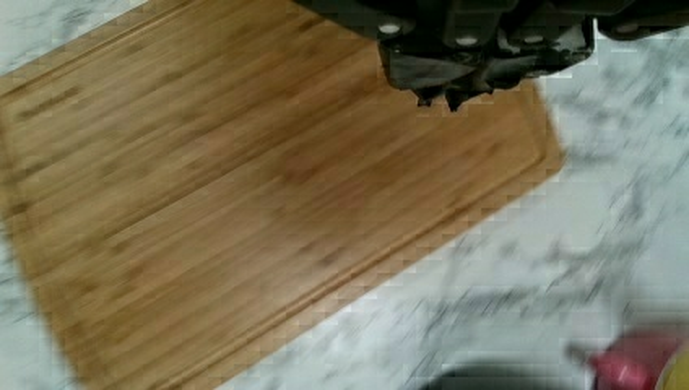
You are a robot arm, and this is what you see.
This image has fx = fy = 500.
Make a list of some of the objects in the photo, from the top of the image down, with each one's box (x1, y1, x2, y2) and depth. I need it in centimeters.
- wooden cutting board: [0, 0, 561, 390], 39.0 cm
- red object: [587, 330, 687, 390], 37.7 cm

